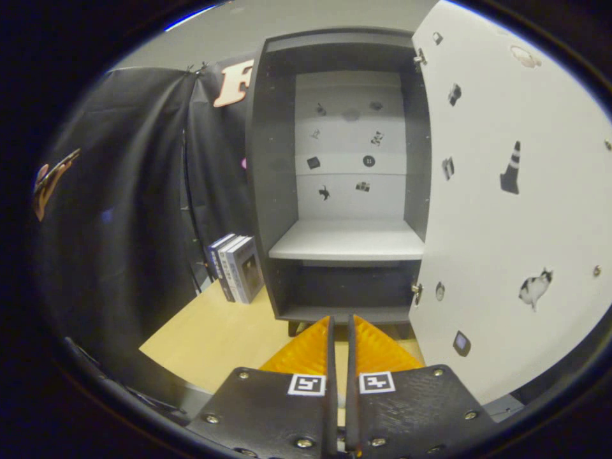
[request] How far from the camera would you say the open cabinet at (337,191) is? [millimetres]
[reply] Close to 623 millimetres.
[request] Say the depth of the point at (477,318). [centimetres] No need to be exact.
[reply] It's roughly 15 centimetres from the lens.
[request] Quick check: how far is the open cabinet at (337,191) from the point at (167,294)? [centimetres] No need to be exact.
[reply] Somewhere around 104 centimetres.
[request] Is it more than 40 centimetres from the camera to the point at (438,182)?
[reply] No.
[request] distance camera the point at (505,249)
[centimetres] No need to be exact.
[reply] I'd estimate 12 centimetres.
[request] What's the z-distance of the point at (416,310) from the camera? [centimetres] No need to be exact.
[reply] 36 centimetres.
